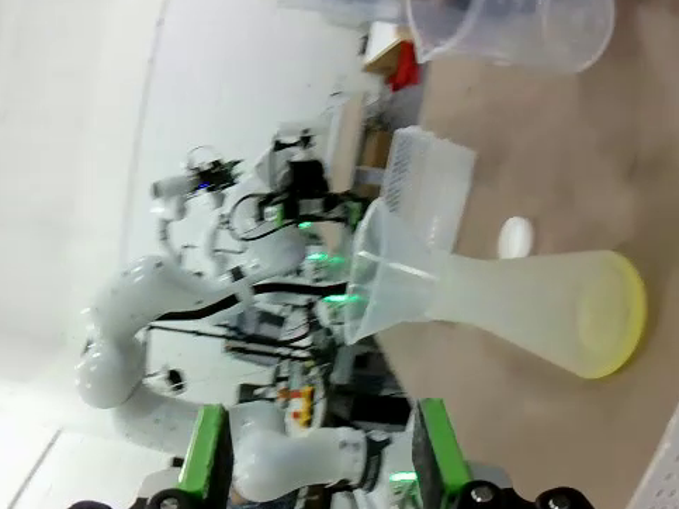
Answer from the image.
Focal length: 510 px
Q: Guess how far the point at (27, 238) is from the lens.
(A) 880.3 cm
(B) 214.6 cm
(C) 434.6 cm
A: (C) 434.6 cm
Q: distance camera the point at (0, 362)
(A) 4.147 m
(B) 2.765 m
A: (A) 4.147 m
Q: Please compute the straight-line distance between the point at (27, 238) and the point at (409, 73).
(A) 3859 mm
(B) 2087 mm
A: (A) 3859 mm
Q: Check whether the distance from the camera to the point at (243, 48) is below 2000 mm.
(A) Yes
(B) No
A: (B) No
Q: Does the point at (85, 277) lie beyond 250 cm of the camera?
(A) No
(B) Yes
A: (B) Yes
